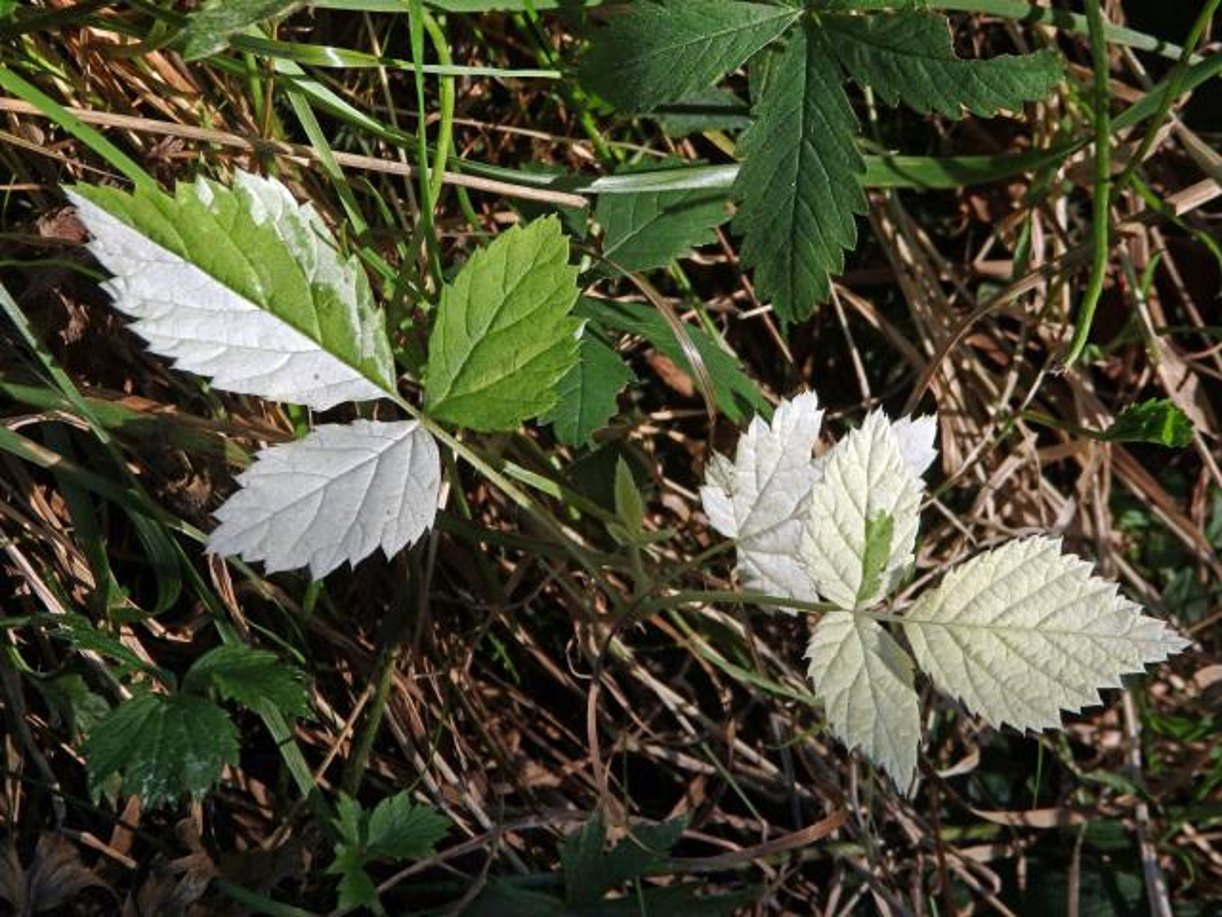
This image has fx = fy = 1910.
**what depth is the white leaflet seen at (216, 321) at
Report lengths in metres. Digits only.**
0.319

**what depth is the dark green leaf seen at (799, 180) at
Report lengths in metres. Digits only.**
0.354

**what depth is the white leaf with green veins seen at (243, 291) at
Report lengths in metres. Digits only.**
0.320

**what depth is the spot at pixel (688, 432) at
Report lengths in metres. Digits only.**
0.432

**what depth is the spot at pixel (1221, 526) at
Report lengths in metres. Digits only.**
0.454

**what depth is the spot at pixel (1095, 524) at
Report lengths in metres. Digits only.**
0.443

